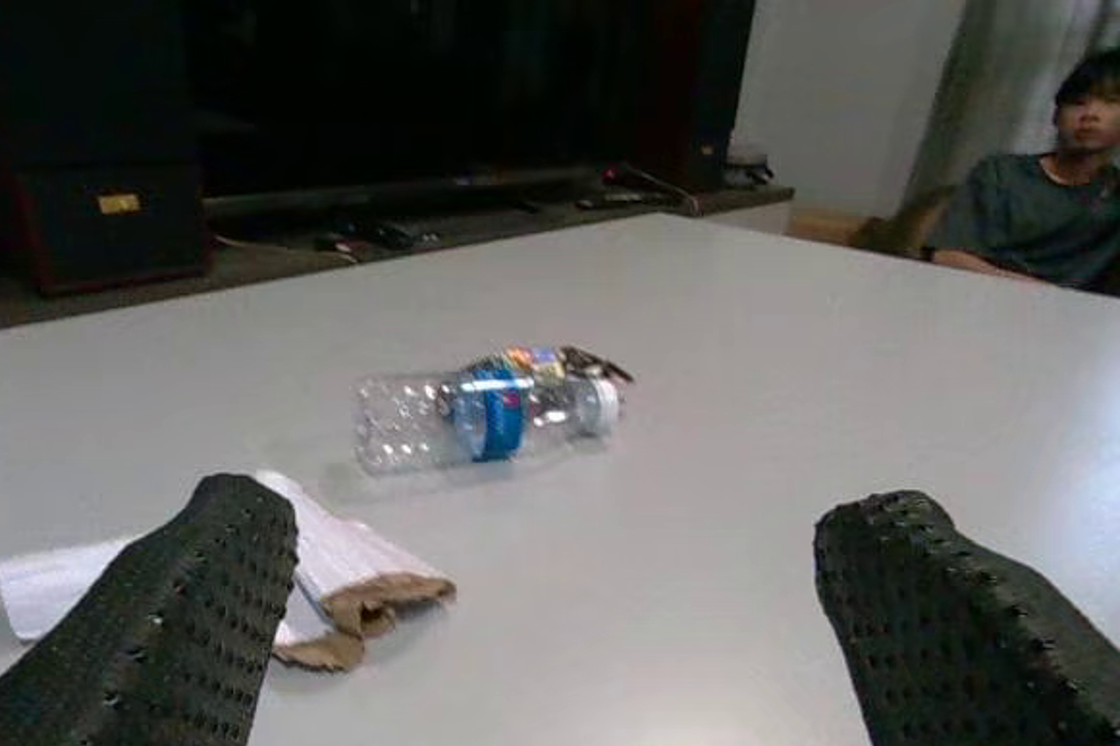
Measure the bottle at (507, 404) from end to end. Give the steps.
Actual span ≈ 14.2 cm
Endpoints: (357, 431), (615, 386)
Span in the image = sqrt((615 - 357)^2 + (431 - 386)^2) = 262 px
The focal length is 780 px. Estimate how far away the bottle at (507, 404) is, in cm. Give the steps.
Distance = focal length * actual span / span in the image = 780 * 14.2 / 262 = 42.3 cm
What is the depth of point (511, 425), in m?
0.394
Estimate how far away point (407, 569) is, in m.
0.319
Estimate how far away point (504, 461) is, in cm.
42.5
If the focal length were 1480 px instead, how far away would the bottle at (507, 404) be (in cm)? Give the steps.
Distance = focal length * actual span / span in the image = 1480 * 14.2 / 262 = 80.2 cm
